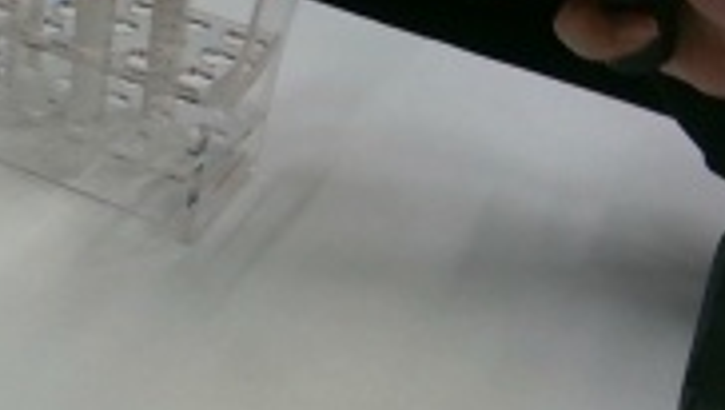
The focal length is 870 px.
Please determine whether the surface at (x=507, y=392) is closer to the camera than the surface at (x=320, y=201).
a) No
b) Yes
b
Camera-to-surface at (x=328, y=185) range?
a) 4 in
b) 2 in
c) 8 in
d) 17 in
d
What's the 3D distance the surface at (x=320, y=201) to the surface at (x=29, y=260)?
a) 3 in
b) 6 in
b
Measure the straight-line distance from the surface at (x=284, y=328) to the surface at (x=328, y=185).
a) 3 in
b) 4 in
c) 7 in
b
